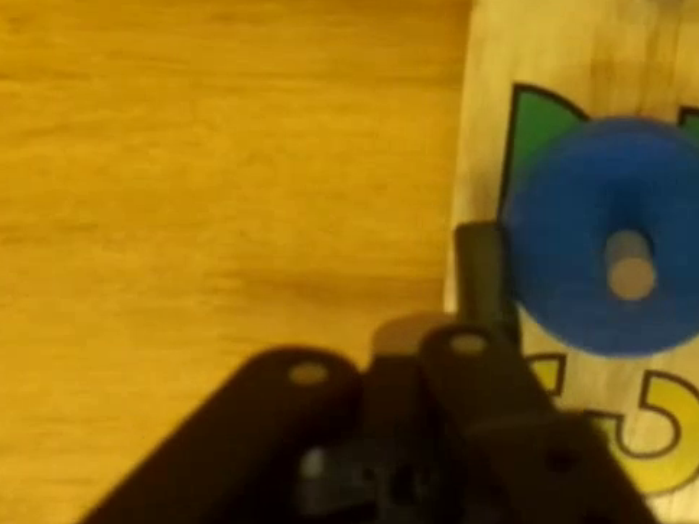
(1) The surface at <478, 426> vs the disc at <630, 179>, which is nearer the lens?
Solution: the surface at <478, 426>
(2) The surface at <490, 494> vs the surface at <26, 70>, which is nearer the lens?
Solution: the surface at <490, 494>
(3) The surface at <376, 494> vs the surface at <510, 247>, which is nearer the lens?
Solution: the surface at <376, 494>
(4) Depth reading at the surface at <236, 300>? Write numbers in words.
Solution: eight inches
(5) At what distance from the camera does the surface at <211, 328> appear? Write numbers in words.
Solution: eight inches
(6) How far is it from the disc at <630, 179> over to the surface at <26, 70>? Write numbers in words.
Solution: four inches
